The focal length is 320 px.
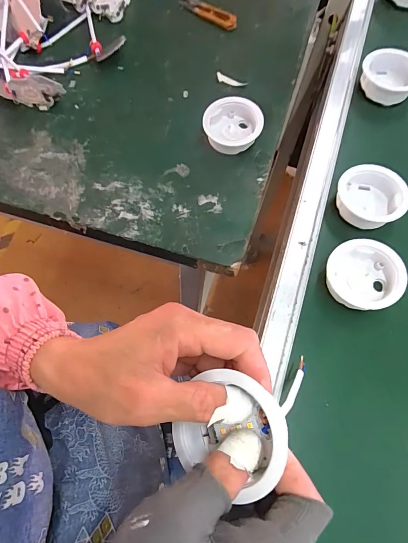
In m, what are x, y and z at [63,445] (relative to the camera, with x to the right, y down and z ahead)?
(-0.141, 0.176, 0.289)

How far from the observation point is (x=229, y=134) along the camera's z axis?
467 mm

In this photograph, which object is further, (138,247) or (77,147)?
(77,147)

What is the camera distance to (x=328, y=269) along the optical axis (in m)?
0.340

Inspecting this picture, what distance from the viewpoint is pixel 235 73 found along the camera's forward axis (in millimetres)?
515

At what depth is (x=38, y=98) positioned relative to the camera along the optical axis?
0.455 meters

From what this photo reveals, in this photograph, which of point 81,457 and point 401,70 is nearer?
point 81,457

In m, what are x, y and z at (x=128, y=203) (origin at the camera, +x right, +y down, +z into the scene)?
(-0.094, -0.076, 0.410)

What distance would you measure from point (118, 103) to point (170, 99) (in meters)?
0.071

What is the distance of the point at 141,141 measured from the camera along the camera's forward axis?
459 millimetres

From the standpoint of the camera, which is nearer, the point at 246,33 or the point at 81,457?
the point at 81,457

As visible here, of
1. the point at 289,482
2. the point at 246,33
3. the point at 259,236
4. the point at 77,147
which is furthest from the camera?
the point at 259,236

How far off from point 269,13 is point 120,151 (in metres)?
0.348

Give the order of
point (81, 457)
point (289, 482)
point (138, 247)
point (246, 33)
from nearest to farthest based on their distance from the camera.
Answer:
point (289, 482) < point (81, 457) < point (138, 247) < point (246, 33)

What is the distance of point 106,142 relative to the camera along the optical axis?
17.84 inches

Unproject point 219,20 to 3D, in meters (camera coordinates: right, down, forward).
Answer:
(0.019, -0.356, 0.555)

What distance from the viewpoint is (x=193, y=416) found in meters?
0.168

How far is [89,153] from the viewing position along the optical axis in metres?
0.442

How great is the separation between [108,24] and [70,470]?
0.618 m

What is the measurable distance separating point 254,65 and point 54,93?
11.14 inches

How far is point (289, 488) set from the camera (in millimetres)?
156

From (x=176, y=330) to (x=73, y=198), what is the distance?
0.977ft

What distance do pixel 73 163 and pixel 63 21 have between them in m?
0.264
